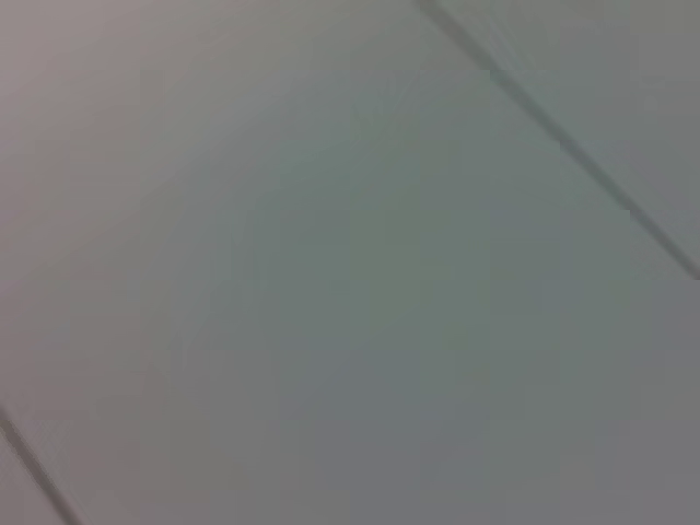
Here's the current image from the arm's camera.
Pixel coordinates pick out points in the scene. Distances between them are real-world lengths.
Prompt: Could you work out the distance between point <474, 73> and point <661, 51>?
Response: 0.123 m

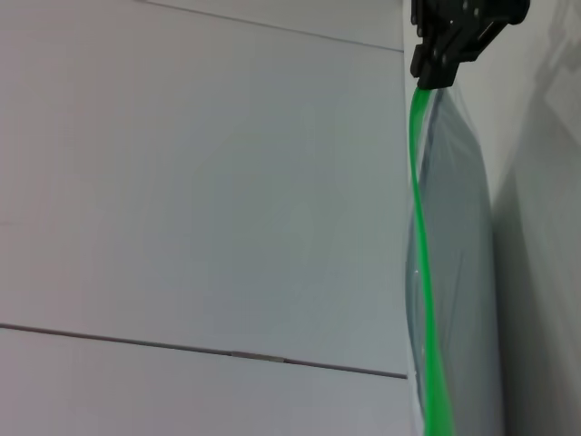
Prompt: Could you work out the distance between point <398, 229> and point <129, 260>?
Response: 0.236 m

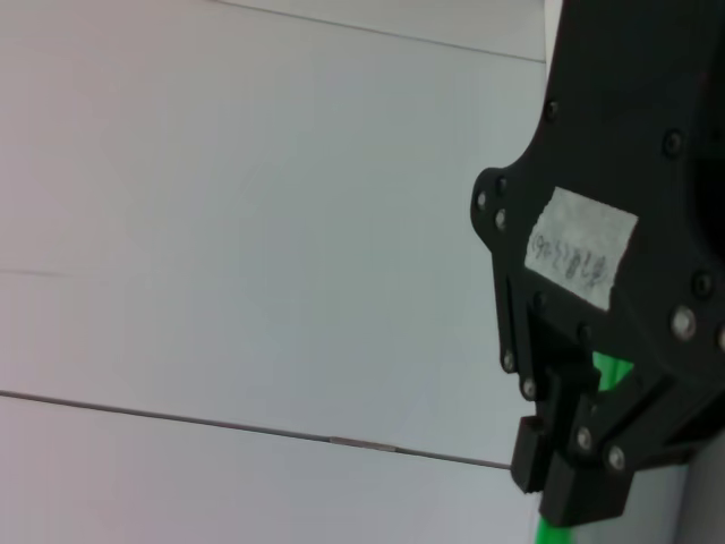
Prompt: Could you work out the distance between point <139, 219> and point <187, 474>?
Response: 0.175 m

